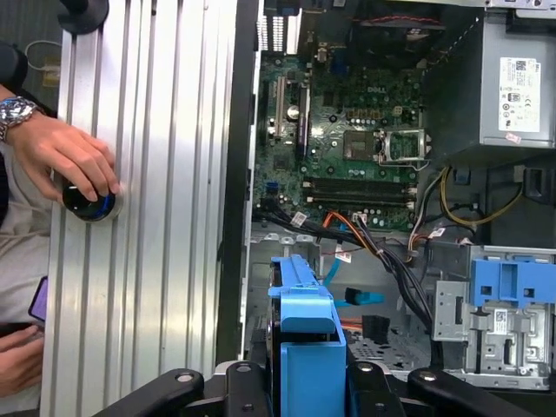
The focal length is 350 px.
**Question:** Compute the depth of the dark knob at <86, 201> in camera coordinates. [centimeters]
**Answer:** 46.5

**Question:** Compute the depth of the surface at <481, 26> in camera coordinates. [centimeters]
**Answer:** 36.0

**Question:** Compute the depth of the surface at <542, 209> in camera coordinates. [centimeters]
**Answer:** 37.2

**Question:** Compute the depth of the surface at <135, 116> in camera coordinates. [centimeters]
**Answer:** 52.0

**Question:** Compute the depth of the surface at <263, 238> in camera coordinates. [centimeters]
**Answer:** 35.0

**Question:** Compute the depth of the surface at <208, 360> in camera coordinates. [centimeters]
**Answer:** 50.9

